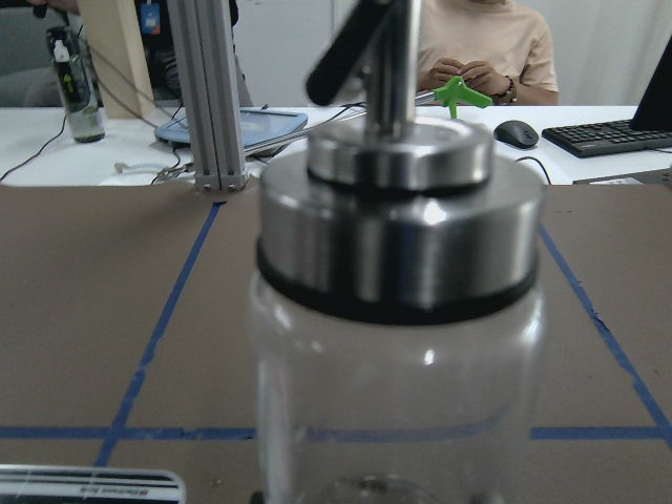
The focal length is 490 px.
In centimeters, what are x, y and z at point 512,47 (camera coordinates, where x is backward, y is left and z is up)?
(-157.7, -57.1, 65.9)

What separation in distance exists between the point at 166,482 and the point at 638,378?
14.05 inches

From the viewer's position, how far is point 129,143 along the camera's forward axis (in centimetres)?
109.3

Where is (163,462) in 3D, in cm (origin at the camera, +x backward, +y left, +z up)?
(-32.7, 11.7, -14.3)

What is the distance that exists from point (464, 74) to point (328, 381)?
1.446 metres

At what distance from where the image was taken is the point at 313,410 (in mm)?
256

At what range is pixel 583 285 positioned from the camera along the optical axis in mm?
488

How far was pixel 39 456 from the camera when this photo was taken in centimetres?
33.2

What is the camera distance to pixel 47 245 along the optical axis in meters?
0.556

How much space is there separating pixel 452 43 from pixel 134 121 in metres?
1.023

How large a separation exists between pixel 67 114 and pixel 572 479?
3.751 feet

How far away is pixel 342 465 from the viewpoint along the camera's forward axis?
0.808 ft

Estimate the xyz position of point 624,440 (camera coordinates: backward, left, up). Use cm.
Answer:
(-33.8, -20.0, -13.3)

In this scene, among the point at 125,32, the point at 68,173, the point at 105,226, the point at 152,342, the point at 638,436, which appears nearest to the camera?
the point at 638,436

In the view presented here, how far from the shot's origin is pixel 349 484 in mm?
243

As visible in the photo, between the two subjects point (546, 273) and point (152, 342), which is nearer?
point (152, 342)

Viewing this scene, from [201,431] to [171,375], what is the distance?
0.064 meters

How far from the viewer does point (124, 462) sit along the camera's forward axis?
0.327 m

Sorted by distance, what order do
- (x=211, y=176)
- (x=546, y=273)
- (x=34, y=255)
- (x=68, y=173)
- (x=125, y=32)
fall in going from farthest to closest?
(x=125, y=32) > (x=68, y=173) > (x=211, y=176) > (x=34, y=255) > (x=546, y=273)

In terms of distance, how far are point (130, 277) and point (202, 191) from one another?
186 mm

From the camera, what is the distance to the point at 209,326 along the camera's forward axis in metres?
0.440

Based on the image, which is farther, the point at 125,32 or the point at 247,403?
the point at 125,32

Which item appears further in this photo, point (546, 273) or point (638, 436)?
point (546, 273)
